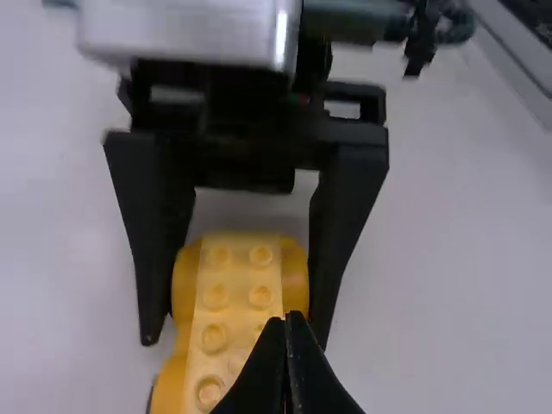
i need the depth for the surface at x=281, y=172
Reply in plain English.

Seen from the camera, the surface at x=281, y=172 lies at a depth of 156mm.

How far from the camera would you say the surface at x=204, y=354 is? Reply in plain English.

The distance between the lens and the surface at x=204, y=354 is 110mm.

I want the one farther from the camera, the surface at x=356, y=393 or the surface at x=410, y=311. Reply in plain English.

Looking at the surface at x=356, y=393 and the surface at x=410, y=311, the one further back is the surface at x=410, y=311.

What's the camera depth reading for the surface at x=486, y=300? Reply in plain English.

Relative to the camera, the surface at x=486, y=300 sits at a depth of 175mm.

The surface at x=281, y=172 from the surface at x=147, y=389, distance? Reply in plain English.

The real-world distance between the surface at x=281, y=172 and the surface at x=147, y=389 is approximately 107mm.

